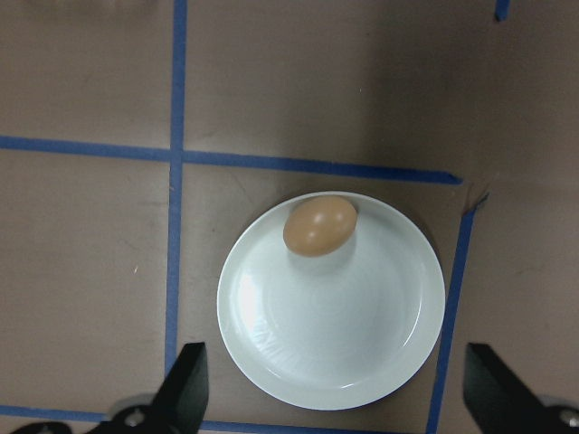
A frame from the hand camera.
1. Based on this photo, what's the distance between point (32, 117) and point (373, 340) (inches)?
Estimated: 12.9in.
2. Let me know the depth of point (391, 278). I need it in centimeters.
Point (391, 278) sits about 34.6cm away.
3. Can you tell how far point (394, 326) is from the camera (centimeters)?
Point (394, 326) sits about 35.3cm away.
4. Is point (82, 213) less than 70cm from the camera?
Yes
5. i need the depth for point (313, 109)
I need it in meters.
Estimated at 0.324m.
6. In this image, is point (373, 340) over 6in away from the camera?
Yes
